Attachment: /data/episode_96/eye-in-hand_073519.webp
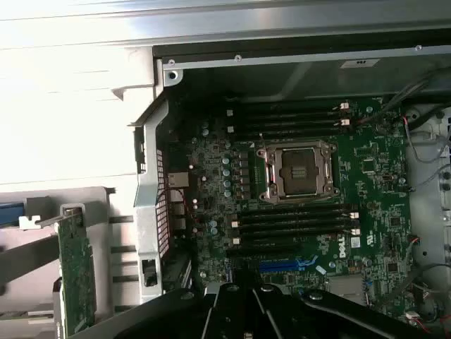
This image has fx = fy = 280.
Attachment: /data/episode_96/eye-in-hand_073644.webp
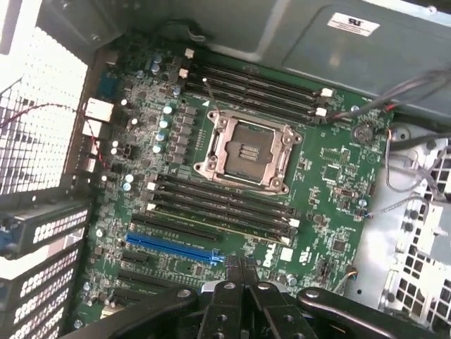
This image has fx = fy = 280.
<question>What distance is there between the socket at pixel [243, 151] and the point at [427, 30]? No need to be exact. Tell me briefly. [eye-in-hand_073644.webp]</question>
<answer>About 18cm, straight-line.</answer>
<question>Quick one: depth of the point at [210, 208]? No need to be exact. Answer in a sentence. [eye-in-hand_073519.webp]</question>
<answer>The depth is 35cm.</answer>
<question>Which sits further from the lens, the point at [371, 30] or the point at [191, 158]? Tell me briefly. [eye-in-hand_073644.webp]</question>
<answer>the point at [191, 158]</answer>
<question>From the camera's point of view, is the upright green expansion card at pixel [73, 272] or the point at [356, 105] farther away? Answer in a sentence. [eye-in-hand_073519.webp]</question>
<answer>The more distant is the point at [356, 105].</answer>
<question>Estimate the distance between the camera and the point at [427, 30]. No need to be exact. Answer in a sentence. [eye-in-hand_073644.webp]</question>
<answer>That's 18cm.</answer>
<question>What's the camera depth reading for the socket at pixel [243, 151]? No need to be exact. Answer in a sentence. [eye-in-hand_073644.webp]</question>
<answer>The depth is 29cm.</answer>
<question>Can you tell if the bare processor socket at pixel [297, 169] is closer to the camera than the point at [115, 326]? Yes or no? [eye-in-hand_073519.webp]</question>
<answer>no</answer>
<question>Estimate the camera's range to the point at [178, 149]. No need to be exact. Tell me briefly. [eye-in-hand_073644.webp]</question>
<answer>Somewhere near 29cm.</answer>
